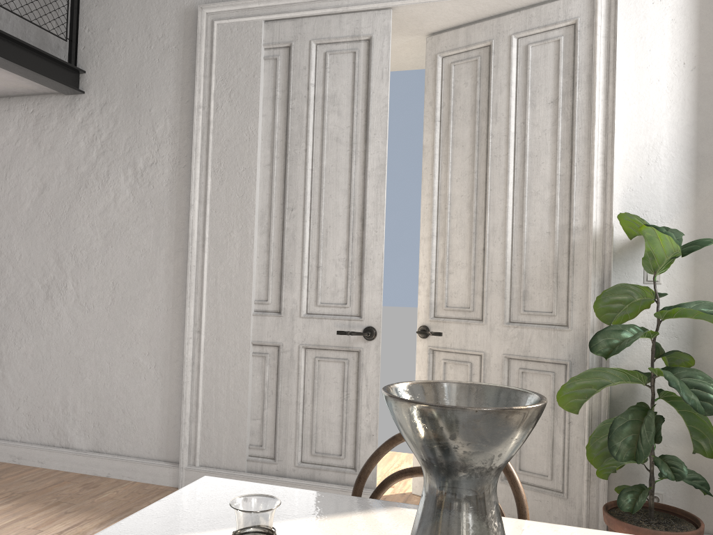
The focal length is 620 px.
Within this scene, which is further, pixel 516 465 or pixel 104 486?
pixel 104 486

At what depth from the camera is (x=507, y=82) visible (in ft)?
11.3

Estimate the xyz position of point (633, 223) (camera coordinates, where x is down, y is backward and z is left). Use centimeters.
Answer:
(-23, -292, -131)

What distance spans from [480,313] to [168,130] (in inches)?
87.0

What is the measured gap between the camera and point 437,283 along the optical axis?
3.71 metres

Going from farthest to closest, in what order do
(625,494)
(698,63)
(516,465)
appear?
1. (516,465)
2. (698,63)
3. (625,494)

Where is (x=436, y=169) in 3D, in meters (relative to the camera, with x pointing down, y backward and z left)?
(-0.62, -3.74, -0.48)

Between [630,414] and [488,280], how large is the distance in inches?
44.0

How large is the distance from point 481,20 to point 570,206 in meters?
1.26

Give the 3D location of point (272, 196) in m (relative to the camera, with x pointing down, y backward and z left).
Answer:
(-0.45, -3.66, 0.50)

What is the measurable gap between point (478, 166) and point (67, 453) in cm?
313

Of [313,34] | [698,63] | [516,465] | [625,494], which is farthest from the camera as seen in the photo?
[313,34]

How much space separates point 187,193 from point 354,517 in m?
2.94

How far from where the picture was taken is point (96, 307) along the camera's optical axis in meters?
3.97

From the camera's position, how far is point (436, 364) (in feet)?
12.1

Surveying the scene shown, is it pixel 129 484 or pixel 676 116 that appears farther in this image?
pixel 129 484

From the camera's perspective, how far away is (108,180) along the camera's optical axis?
3971 millimetres

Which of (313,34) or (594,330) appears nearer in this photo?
(594,330)

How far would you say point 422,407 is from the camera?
0.39m

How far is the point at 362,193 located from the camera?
351 centimetres

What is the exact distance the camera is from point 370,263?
3462mm

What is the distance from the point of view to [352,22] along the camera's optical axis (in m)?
3.54

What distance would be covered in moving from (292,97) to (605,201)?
1843 millimetres
